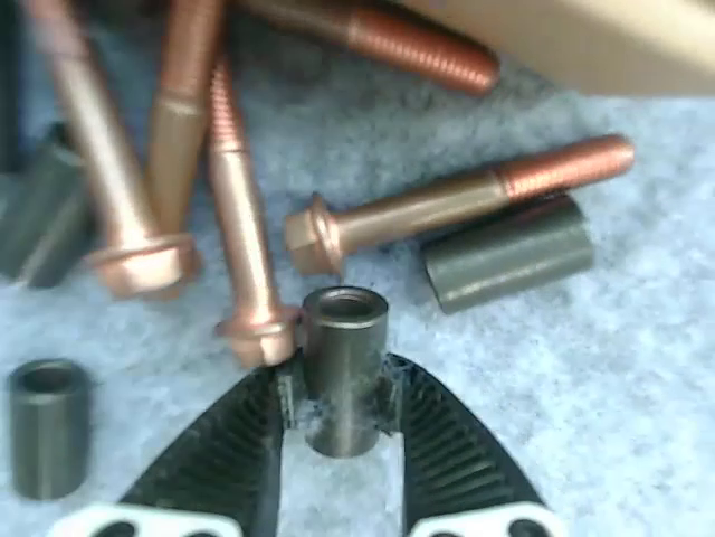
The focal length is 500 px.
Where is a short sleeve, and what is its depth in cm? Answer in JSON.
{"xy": [48, 425], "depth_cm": 12.7}
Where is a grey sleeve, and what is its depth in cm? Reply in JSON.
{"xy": [508, 255], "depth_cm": 11.5}
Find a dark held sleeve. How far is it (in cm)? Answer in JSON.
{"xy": [345, 329], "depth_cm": 10.1}
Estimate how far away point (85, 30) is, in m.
0.108
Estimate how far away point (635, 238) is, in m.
0.121
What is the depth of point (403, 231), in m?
0.116
